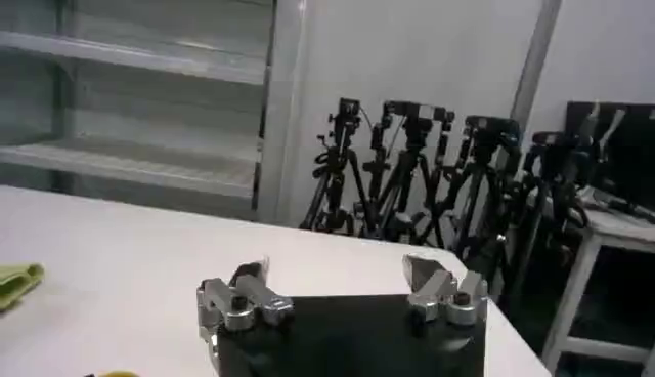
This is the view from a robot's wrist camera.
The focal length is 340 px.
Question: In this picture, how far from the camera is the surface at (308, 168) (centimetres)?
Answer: 162.3

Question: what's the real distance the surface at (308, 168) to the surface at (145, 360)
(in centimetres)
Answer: 134.1

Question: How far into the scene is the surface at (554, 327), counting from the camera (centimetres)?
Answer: 128.4

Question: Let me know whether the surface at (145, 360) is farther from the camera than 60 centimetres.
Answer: No

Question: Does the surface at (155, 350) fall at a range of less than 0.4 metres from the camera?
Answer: Yes

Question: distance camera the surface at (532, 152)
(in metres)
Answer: 1.375

